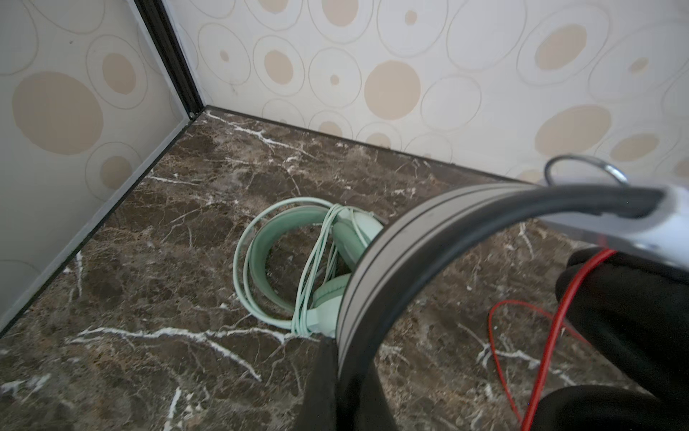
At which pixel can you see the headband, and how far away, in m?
(410,239), 0.072 m

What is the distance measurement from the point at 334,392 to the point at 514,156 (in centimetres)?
58.3

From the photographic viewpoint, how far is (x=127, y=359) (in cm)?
28.3

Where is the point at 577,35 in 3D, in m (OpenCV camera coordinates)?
(0.333, -0.237, 0.340)

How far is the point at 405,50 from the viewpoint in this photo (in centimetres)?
40.2

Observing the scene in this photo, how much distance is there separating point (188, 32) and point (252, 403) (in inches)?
22.89

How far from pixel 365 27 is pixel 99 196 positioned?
0.524 meters

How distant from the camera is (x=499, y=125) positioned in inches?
18.06

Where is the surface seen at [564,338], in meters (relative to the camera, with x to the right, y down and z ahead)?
(0.313, 0.162, 0.339)

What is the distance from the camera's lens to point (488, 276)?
379 millimetres

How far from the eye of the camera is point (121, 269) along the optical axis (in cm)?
33.5

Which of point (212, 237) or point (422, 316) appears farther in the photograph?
point (212, 237)

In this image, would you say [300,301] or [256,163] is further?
[256,163]

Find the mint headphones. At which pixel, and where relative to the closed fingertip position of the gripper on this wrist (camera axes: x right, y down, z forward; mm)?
(257,261), offset (-111, 6, 224)

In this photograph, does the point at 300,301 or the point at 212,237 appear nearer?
the point at 300,301

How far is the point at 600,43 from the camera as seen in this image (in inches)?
13.42

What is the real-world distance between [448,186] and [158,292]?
0.501 meters

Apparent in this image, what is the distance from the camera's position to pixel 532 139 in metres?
0.466

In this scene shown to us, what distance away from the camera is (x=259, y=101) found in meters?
0.532
